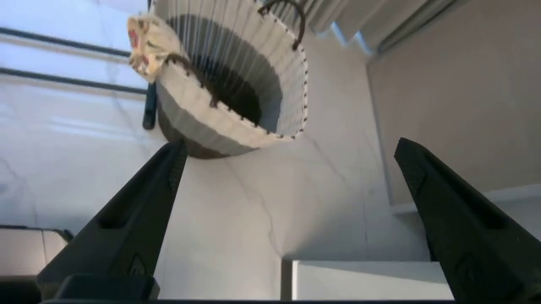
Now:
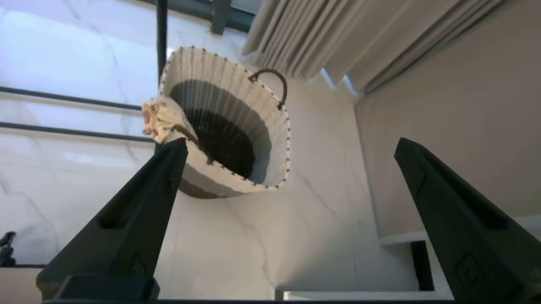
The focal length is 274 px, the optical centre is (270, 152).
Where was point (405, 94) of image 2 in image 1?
[426, 49]
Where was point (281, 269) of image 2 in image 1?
[288, 238]
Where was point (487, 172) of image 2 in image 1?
[524, 130]
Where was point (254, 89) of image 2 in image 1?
[265, 25]
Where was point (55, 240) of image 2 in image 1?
[32, 200]
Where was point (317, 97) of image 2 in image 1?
[326, 55]
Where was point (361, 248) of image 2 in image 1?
[372, 217]
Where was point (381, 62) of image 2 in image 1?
[400, 13]
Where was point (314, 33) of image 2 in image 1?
out of view
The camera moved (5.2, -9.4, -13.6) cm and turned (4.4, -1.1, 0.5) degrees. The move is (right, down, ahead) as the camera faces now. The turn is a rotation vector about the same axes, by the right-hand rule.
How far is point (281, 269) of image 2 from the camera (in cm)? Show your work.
Same point in image 1: (288, 238)
Lens distortion: small
With the camera's turn undone = (288, 238) rotated by (-4.4, 1.1, -0.5) degrees = (295, 262)
Disparity in x = 295 - 281 = 14 px
Pixels from centre = 295 - 270 = 25 px
Depth = (focal length * move right - pixels from centre * move ahead) / disparity = (274 * 5.2 - 25 * (-13.6)) / 14 = (1424.8 - (-340)) / 14 = 1764.8 / 14 = 126.1 cm
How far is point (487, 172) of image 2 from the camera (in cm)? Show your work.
Same point in image 1: (524, 130)
Lens distortion: small
With the camera's turn undone = (524, 130) rotated by (-4.4, 1.1, -0.5) degrees = (533, 149)
Disparity in x = 533 - 487 = 46 px
Pixels from centre = 533 - 270 = 263 px
Depth = (focal length * move right - pixels from centre * move ahead) / disparity = (274 * 5.2 - 263 * (-13.6)) / 46 = (1424.8 - (-3576.8)) / 46 = 5001.6 / 46 = 108.7 cm
